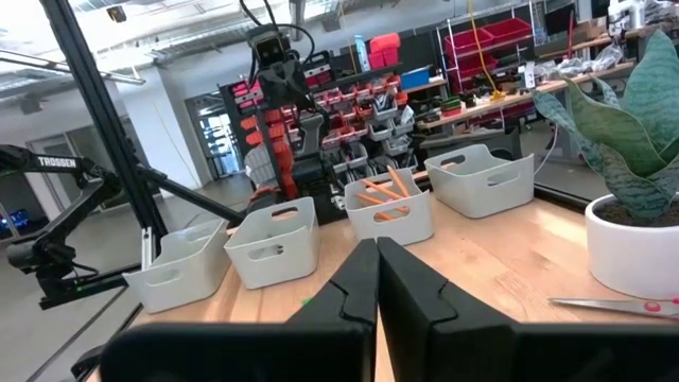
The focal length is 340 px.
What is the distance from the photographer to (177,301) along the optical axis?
560 mm

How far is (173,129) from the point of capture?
17.453 feet

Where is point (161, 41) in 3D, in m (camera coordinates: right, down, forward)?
(-2.533, -2.139, 4.812)

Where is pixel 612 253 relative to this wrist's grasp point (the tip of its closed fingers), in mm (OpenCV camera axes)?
(253, 40, 220)

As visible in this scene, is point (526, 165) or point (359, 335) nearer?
point (359, 335)

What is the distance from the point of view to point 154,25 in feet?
13.810

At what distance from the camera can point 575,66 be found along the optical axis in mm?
2676

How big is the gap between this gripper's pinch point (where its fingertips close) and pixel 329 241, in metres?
0.563

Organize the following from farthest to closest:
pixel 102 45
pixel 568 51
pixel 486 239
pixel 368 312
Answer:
1. pixel 102 45
2. pixel 568 51
3. pixel 486 239
4. pixel 368 312

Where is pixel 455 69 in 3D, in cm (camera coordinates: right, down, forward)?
(145.9, -157.1, 434.3)

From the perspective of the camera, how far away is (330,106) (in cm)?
235.2

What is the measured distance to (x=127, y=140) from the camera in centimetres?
68.6

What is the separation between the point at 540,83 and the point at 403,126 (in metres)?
1.361

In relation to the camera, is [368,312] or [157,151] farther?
[157,151]

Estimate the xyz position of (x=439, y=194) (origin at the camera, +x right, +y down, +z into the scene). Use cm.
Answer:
(20.0, 0.3, 69.4)

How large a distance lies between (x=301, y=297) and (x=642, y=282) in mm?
386

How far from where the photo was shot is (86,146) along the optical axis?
485.4cm

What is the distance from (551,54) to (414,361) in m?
4.367

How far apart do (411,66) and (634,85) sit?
4.674 metres

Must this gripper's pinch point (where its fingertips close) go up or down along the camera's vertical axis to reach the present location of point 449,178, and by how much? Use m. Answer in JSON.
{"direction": "up", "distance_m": 0.044}

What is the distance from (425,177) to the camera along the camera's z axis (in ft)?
2.742

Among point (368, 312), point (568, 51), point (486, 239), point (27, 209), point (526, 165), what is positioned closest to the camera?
point (368, 312)

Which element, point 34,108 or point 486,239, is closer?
point 486,239

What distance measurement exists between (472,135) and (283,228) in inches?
64.98

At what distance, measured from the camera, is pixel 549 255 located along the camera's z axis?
16.77 inches

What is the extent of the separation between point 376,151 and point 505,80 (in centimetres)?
138.7

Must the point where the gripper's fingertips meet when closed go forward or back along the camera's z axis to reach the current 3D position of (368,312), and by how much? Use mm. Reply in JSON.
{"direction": "back", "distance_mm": 48}
